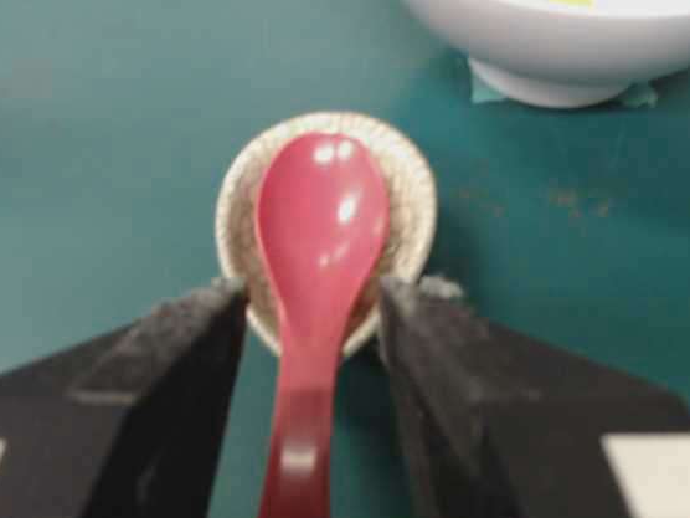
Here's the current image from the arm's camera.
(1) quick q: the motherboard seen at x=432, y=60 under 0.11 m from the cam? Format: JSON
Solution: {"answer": null}
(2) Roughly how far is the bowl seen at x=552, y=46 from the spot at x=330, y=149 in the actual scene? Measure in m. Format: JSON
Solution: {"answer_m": 0.069}
